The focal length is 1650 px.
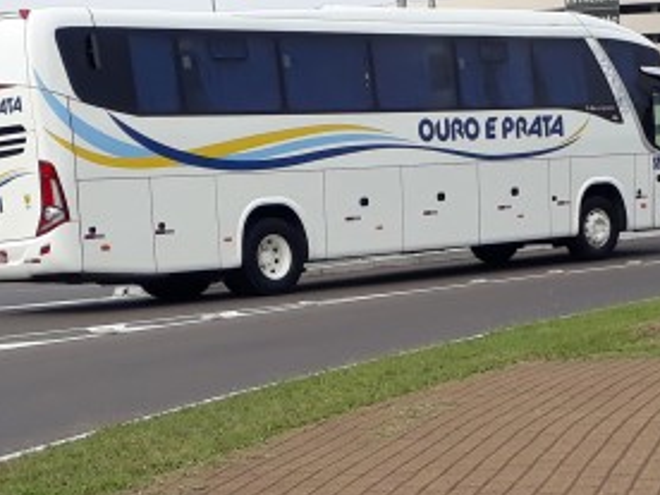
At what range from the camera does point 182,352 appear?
51.5 ft

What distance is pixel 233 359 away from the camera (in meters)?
14.9

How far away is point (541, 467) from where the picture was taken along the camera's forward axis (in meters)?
7.78

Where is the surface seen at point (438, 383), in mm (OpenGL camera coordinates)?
(734, -917, -11259)

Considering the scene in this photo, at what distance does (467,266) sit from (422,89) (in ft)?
14.3

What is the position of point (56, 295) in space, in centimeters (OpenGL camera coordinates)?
(-455, -79, -2752)

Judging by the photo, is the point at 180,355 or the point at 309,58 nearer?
the point at 180,355

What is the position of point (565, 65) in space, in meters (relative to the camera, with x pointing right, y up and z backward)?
(3.77, 2.91, -26.38)

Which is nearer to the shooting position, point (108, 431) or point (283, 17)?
point (108, 431)

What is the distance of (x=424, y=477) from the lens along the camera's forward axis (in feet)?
25.4

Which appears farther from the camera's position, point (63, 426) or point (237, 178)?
point (237, 178)

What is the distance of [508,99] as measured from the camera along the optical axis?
2543cm

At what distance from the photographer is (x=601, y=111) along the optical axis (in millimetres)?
26704

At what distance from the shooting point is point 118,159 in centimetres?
2101

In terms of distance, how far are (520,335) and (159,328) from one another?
5.30 m

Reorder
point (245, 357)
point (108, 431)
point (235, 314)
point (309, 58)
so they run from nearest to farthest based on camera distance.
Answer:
point (108, 431), point (245, 357), point (235, 314), point (309, 58)

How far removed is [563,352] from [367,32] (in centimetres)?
1184

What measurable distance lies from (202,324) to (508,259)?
392 inches

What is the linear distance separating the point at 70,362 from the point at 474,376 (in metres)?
5.00

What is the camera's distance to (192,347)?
16086 mm

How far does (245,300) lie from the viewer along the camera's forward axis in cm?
2241

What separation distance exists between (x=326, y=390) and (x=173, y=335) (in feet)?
21.1

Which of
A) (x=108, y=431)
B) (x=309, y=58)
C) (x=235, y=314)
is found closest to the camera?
(x=108, y=431)
